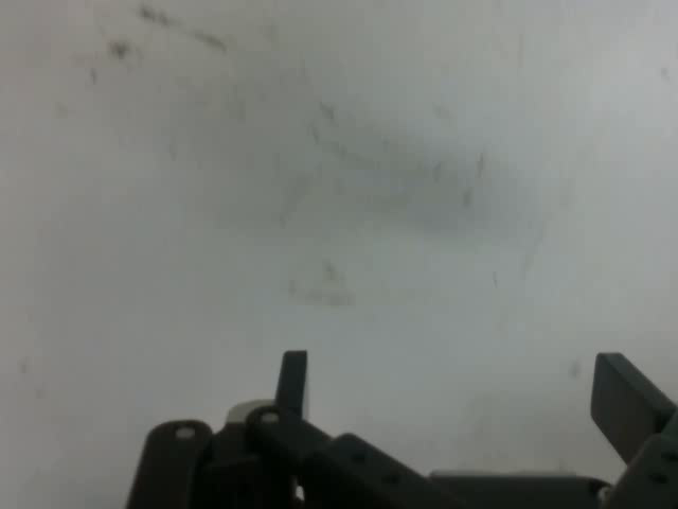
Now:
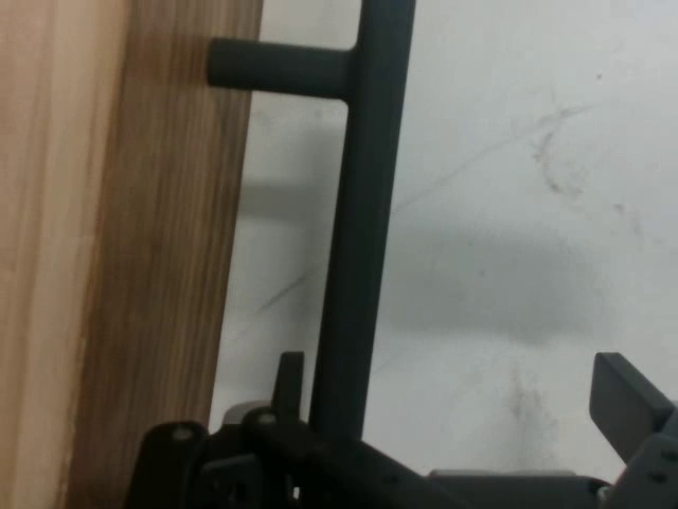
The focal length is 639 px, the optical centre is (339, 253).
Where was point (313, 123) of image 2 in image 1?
out of view
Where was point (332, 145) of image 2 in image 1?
out of view
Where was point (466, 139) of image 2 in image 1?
out of view
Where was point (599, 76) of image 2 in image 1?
out of view
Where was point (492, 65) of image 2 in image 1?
out of view
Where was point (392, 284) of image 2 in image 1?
out of view
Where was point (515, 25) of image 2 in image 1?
out of view
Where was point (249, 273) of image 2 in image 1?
out of view
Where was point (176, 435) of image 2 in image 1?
on the gripper
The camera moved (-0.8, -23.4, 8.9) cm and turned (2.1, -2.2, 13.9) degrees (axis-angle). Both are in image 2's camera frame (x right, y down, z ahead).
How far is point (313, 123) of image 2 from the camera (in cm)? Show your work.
Same point in image 1: out of view, so can't triangulate
Depth ≈ 25.3 cm
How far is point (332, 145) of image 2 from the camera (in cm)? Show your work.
Same point in image 1: out of view, so can't triangulate
Depth ≈ 25.2 cm
